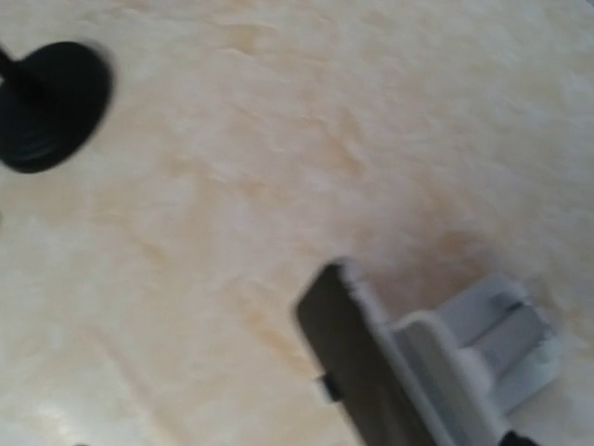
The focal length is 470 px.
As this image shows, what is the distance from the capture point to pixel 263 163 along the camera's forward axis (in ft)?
0.977

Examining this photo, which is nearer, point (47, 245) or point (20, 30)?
point (47, 245)

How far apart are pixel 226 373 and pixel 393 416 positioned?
0.372 ft

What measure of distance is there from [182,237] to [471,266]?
6.82 inches

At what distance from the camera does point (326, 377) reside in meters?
0.223

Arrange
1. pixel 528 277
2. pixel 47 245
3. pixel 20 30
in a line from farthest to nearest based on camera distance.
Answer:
pixel 20 30, pixel 47 245, pixel 528 277

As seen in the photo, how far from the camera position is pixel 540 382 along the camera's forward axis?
231 mm

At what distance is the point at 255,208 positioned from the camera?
289mm

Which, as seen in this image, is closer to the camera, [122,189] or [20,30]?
[122,189]

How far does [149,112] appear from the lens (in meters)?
0.325

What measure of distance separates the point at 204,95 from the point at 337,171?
11.1 cm

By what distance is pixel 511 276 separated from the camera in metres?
0.252

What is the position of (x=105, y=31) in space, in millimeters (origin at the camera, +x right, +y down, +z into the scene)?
(-155, -159, 361)

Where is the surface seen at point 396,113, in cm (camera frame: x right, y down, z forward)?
(6.7, -7.0, 29.5)

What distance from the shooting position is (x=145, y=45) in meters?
0.348

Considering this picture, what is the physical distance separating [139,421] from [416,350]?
176 millimetres

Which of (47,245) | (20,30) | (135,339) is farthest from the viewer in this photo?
(20,30)

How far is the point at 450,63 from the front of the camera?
0.301 metres

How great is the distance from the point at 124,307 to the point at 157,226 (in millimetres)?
55

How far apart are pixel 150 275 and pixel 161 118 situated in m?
0.112

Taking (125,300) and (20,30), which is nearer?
(125,300)

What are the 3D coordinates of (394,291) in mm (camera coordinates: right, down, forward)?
(57, 38, 260)

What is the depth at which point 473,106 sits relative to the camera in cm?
28.9
